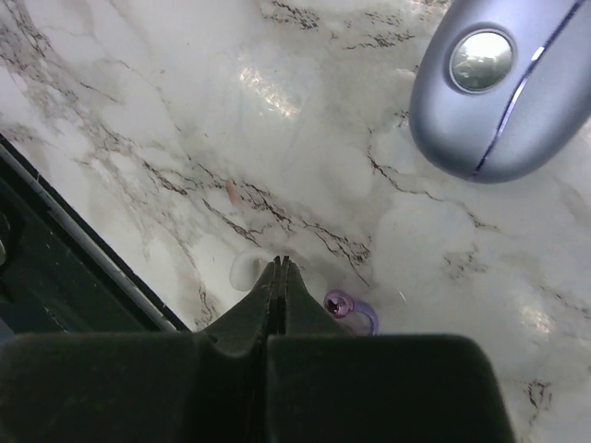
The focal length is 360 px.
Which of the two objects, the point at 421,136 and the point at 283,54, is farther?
the point at 283,54

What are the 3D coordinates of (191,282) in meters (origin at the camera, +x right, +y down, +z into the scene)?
(-0.060, 0.033, 0.203)

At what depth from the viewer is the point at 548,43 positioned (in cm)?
8.9

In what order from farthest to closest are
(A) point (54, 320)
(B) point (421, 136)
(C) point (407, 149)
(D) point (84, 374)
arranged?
1. (A) point (54, 320)
2. (C) point (407, 149)
3. (B) point (421, 136)
4. (D) point (84, 374)

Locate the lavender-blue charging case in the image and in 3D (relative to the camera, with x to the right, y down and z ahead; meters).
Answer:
[503,88], at (0.054, -0.036, 0.095)

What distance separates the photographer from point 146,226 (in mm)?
205

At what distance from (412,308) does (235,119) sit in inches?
4.44

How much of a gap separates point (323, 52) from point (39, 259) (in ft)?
0.82

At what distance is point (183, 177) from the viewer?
18.3 centimetres

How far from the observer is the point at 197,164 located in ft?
0.58

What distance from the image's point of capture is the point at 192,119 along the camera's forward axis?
6.72 inches

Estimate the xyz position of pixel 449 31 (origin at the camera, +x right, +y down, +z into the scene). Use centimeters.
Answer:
(4.2, -5.3, 9.9)

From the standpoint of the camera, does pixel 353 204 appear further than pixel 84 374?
Yes

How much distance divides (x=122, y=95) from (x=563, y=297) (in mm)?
214

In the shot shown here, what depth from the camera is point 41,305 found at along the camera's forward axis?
0.27 meters

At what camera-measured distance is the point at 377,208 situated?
0.15 metres

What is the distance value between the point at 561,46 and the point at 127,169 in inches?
7.57

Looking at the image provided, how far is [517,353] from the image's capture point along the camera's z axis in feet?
0.47
